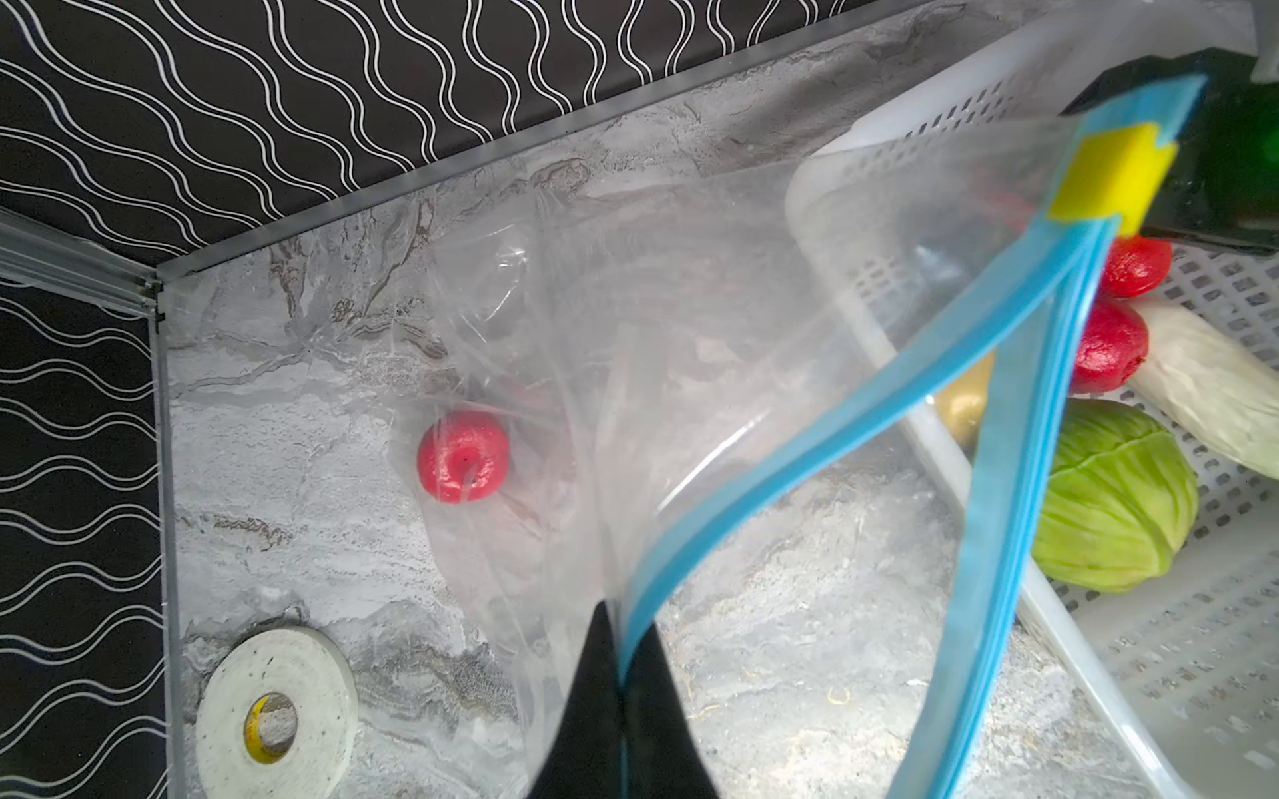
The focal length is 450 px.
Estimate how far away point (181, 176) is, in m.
0.382
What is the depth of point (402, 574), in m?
0.341
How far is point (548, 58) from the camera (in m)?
0.387
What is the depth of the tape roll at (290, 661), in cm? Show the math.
Real span ≈ 12.1 cm
Edge pixels: (198, 713), (357, 713)
Span in the image = 357 - 198 = 159 px
Distance from the camera = focal length × real span / span in the image = 450 × 12.1 / 159 = 34.2 cm
